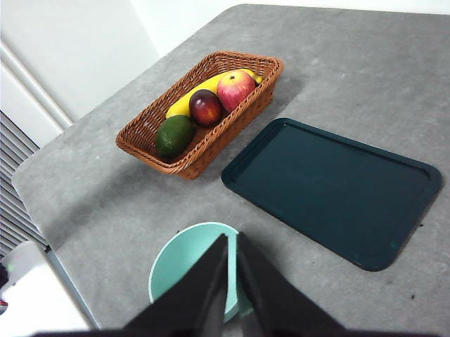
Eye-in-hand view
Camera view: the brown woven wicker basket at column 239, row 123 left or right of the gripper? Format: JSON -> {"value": "right"}
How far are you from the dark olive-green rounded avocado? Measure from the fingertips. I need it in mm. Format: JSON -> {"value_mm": 432}
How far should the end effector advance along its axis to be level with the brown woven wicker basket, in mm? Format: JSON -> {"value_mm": 427}
